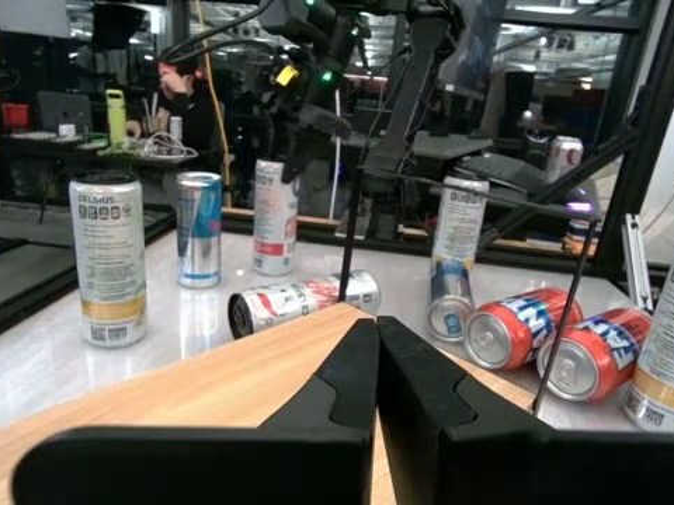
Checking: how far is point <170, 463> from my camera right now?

Somewhere near 3.5 cm.

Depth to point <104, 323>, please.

The depth is 40.2 cm.

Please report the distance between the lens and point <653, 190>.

276.1 cm or so.

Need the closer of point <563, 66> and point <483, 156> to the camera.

Point <483, 156> sits closer.

